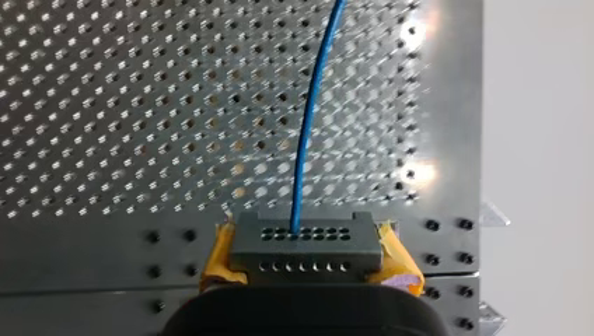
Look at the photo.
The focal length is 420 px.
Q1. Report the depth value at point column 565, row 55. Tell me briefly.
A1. It's 365 mm away.

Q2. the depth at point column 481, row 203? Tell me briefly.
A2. The camera is 387 mm from point column 481, row 203.

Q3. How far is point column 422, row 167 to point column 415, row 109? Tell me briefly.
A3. The distance is about 50 mm.

